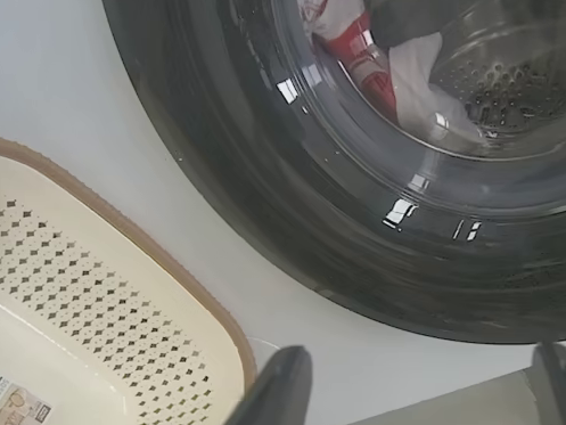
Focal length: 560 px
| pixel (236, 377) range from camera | 0.499 meters |
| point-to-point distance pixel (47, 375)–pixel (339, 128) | 0.345 meters |
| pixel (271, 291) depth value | 0.526 meters |
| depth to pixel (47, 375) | 0.545 meters |
